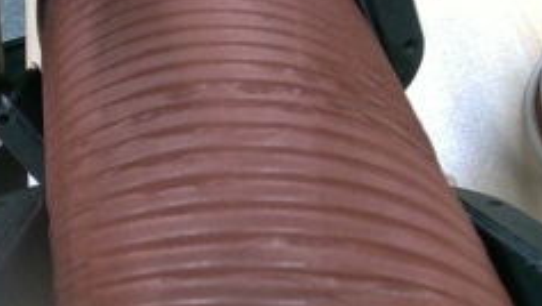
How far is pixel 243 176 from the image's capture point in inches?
2.20

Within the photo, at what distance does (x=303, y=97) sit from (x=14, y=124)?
0.248 ft

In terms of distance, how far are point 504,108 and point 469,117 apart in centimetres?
1.1

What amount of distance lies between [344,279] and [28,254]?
4.9 cm

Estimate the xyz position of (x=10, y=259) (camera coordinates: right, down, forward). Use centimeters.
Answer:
(-3.8, 1.5, 6.6)

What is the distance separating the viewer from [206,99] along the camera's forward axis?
0.197 feet

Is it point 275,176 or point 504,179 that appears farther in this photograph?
point 504,179

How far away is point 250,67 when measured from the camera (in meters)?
0.064

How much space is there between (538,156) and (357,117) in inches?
4.96

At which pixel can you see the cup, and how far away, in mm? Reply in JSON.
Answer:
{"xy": [250, 158], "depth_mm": 57}

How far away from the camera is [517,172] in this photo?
170mm

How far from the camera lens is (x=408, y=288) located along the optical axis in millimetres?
56

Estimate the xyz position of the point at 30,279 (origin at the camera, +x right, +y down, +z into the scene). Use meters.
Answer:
(-0.037, 0.020, 0.072)

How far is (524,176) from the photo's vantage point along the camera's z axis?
0.555 ft

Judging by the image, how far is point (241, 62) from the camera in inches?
2.51

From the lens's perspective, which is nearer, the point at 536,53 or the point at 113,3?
the point at 113,3

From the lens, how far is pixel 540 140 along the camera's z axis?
0.166 meters
